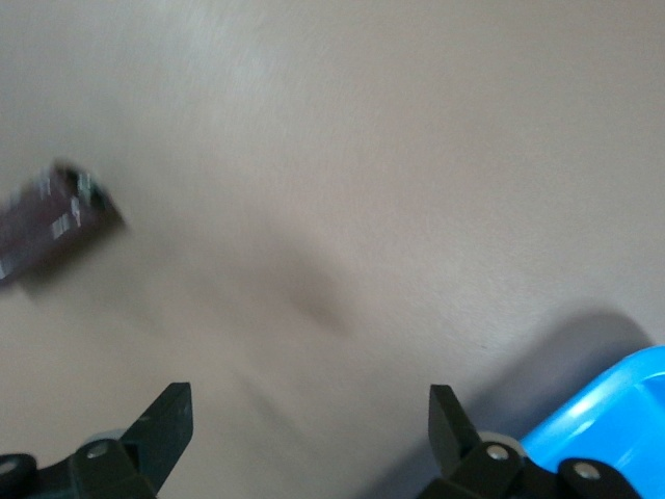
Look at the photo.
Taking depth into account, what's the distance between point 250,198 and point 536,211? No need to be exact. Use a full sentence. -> distance from point 250,198 to point 536,211 is roughly 6 inches
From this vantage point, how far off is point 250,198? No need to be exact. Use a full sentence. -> The distance between the camera and point 250,198 comes out to 8 inches.
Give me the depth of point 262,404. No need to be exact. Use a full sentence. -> In camera coordinates, point 262,404 has a depth of 8 inches.
